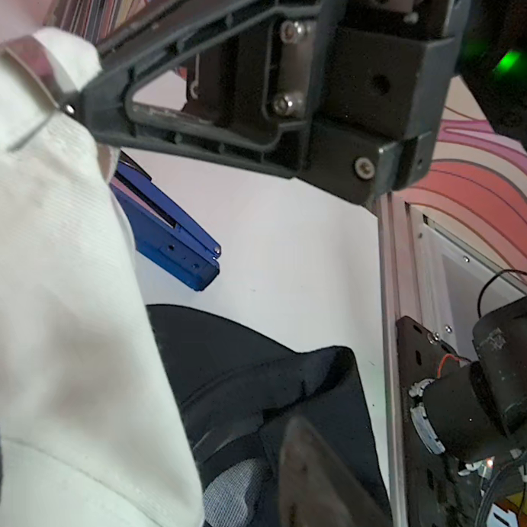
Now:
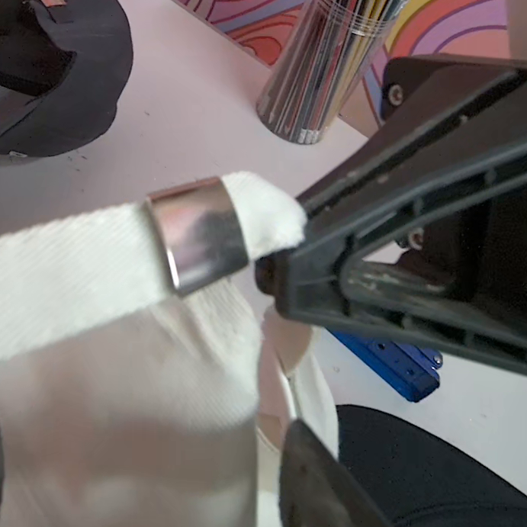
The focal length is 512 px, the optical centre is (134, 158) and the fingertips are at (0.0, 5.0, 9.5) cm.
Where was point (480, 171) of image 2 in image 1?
[222, 16]
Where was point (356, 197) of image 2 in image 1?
[135, 41]
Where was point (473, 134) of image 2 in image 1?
out of view
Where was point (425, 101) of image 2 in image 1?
out of view
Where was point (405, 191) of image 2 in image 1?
[170, 34]
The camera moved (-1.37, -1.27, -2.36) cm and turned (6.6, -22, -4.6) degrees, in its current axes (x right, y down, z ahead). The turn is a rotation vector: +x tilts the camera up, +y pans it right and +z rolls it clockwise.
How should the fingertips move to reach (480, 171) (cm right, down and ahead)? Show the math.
Match in image 1: (222, 16)
Lens distortion: small, but non-square pixels can throw off triangulation
Estimated depth ≈ 10.7 cm
Right of the camera = (x - centre x) · depth / focal length = (480 - 134) · 10.7 / 512 = 7.2 cm
Down from the camera = (y - centre y) · depth / focal length = (171 - 158) · 10.7 / 512 = 0.3 cm
Offset = (right, down, depth) - fingertips = (7.2, 0.3, 10.7) - (0.0, 5.0, 9.5) = (7.2, -4.7, 1.2) cm
Between the fingers? no
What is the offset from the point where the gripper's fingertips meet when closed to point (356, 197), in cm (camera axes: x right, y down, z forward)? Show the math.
Match in image 1: (135, 41)
Lens distortion: small, but non-square pixels can throw off triangulation
Estimated depth ≈ 11.2 cm
Right of the camera = (x - centre x) · depth / focal length = (356 - 134) · 11.2 / 512 = 4.9 cm
Down from the camera = (y - centre y) · depth / focal length = (197 - 158) · 11.2 / 512 = 0.9 cm
Offset = (right, down, depth) - fingertips = (4.9, 0.9, 11.2) - (0.0, 5.0, 9.5) = (4.9, -4.1, 1.7) cm
Between the fingers? no
